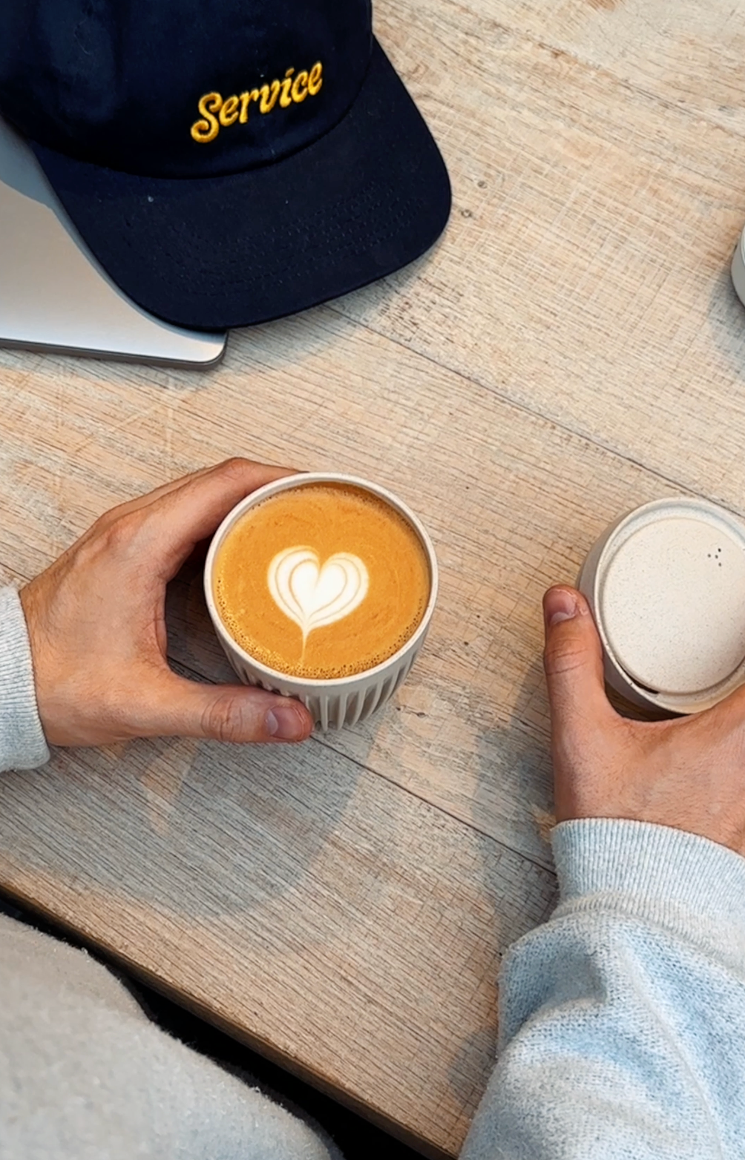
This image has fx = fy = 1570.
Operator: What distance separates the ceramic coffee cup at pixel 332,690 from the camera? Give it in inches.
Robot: Approx. 22.9 inches
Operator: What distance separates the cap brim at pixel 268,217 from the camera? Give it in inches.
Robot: Approx. 27.2 inches
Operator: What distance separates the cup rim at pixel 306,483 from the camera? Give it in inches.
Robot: Approx. 23.9 inches
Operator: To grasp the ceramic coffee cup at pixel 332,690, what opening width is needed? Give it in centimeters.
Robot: Approx. 9.6 centimeters
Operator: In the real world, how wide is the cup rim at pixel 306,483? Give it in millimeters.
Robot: Approx. 88 millimeters
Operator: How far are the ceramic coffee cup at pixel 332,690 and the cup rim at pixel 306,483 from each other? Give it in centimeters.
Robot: Approx. 8.3 centimeters
